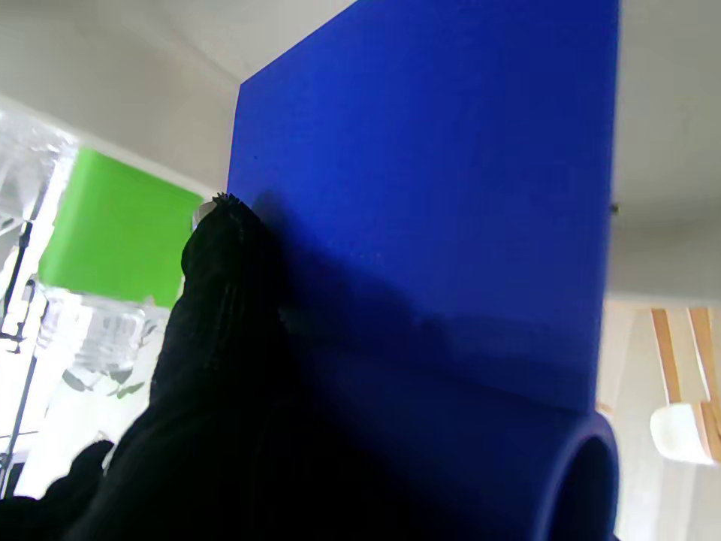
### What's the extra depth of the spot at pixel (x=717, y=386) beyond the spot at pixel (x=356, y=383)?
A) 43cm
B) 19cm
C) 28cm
C

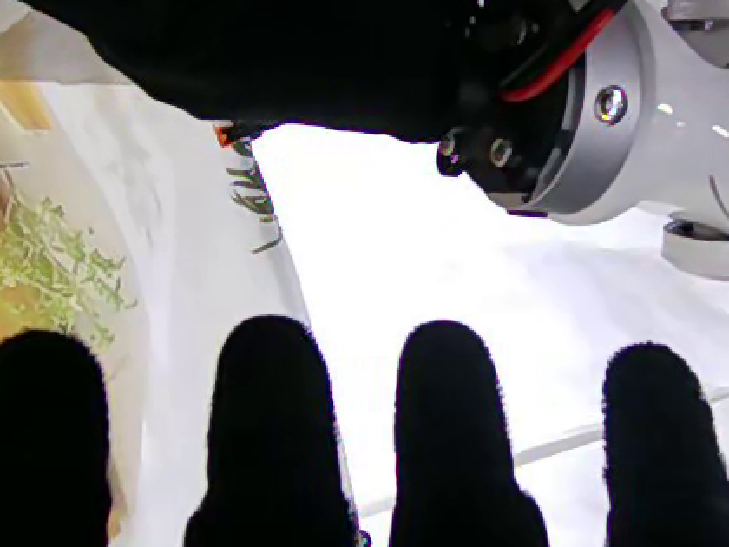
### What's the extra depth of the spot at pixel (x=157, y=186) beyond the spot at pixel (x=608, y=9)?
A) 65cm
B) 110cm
A

